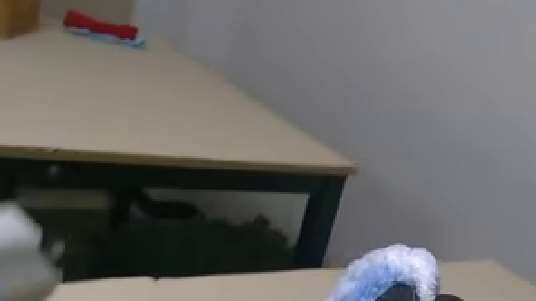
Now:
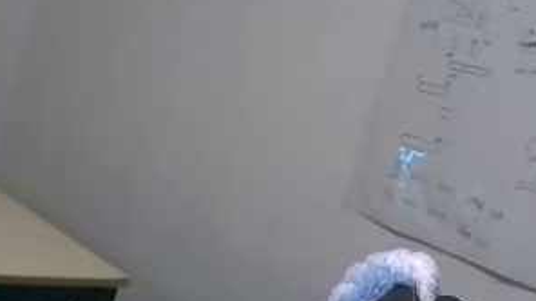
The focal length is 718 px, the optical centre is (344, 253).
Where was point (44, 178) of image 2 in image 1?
[271, 79]
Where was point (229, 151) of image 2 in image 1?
[452, 38]
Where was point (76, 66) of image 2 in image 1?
out of view
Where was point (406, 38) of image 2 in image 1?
out of view
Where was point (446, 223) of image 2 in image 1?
out of view
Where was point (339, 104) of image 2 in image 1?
out of view
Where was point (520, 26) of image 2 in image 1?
out of view
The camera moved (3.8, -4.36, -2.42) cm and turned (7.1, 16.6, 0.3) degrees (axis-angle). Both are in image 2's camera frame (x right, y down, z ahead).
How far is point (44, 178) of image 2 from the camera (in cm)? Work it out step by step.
In image 1: (271, 79)
Lens distortion: small
Without the rotation = (271, 79) rotated by (-7.1, -16.6, -0.3) degrees = (51, 163)
Shift in y = 163 - 178 = -15 px
Pixels from centre = 163 - 253 = -90 px
Depth = (focal length × move down - pixels from centre × move ahead) / shift = (718 × (-4.36) - (-90) × (-2.42)) / (-15) = (-3130.48 - 217.8) / (-15) = -3348.28 / (-15) = 223.2 cm
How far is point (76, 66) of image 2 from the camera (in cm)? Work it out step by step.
In image 1: out of view, so can't triangulate
Estimated depth ≈ 215.3 cm
